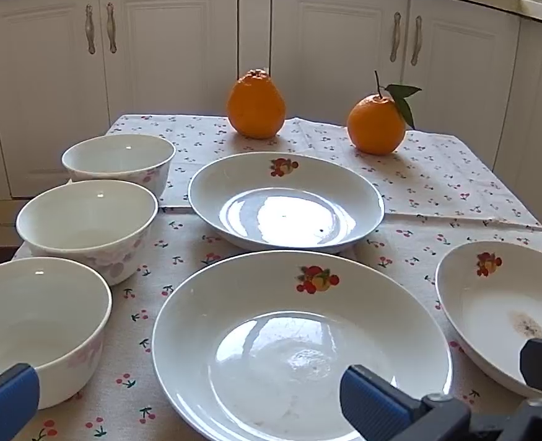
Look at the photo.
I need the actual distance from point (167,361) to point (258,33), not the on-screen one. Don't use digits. one hundred nine centimetres
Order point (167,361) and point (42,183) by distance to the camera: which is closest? point (167,361)
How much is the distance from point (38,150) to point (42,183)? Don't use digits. eleven centimetres
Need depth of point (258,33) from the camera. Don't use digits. one hundred sixteen centimetres
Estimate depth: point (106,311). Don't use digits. twenty-three centimetres
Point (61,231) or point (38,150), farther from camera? point (38,150)
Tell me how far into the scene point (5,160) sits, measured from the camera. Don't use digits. one hundred twenty-eight centimetres
